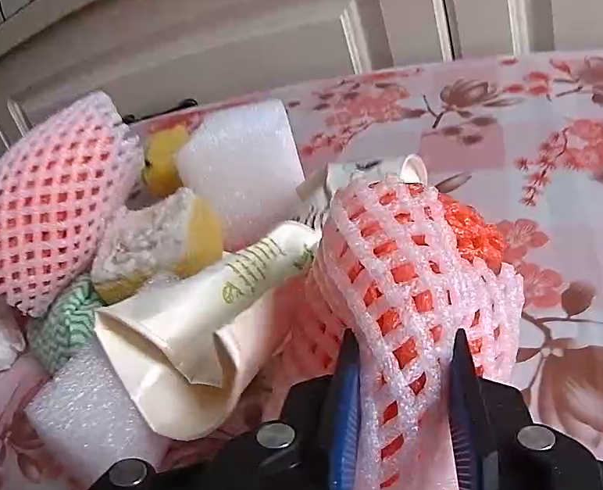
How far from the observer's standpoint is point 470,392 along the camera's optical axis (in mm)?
83

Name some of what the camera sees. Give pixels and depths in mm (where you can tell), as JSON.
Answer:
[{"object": "white foam block", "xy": [241, 173], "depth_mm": 258}, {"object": "cream tube", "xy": [210, 314], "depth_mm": 167}, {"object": "pink foam fruit net", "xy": [413, 259]}]

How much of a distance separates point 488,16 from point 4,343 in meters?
0.475

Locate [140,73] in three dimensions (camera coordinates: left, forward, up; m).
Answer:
(0.210, 0.556, 0.208)

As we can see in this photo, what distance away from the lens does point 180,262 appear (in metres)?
0.214

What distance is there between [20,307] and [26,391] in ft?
0.253

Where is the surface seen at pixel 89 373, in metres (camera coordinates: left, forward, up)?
(0.077, 0.155, -0.045)

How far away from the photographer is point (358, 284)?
114 mm

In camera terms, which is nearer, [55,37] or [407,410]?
[407,410]

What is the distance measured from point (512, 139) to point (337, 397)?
0.255 metres

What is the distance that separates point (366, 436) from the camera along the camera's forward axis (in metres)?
0.099

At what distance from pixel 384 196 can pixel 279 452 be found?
7.7 cm

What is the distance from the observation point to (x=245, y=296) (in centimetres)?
17.5

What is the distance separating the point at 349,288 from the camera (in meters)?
0.115

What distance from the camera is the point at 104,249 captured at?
235 mm

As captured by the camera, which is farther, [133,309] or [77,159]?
[77,159]

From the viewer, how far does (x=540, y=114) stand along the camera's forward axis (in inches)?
11.64
